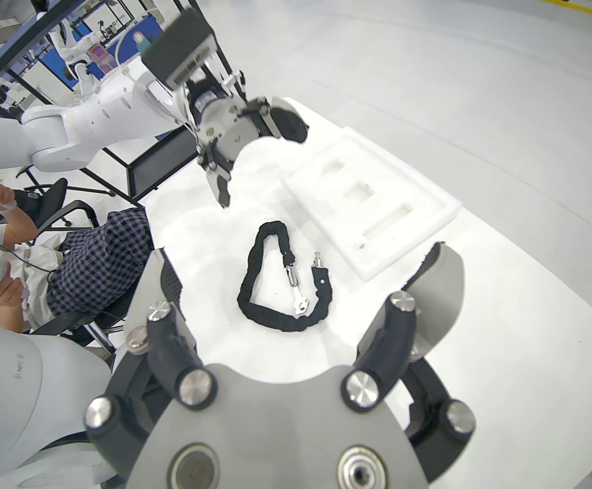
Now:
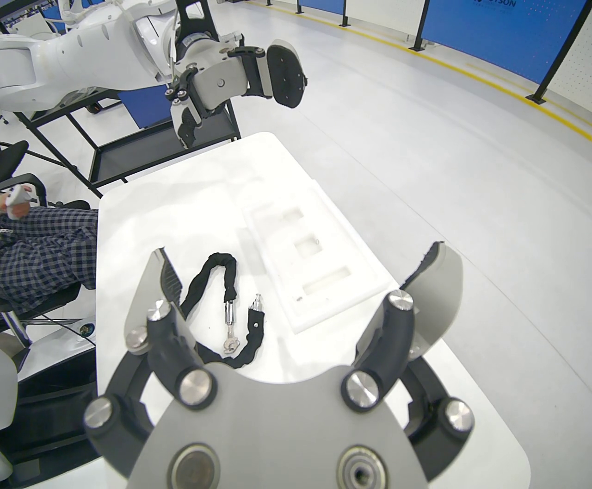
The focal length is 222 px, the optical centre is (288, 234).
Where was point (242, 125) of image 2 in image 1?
hidden
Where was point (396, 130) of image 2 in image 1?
[416, 66]
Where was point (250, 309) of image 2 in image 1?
[313, 267]
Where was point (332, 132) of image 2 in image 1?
[346, 88]
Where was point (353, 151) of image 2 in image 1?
[373, 101]
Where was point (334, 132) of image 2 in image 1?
[348, 87]
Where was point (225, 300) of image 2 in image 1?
[285, 264]
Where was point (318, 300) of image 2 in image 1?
[382, 243]
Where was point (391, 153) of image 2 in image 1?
[416, 92]
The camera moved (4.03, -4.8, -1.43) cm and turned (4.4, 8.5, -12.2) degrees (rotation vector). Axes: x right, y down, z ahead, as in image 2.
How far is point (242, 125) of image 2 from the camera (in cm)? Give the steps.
Same point in image 1: hidden, so can't triangulate
Depth by eye: about 192.1 cm
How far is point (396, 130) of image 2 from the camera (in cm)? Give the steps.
Same point in image 1: (416, 66)
Lens distortion: too large to triangulate
Depth by eye: about 165.8 cm
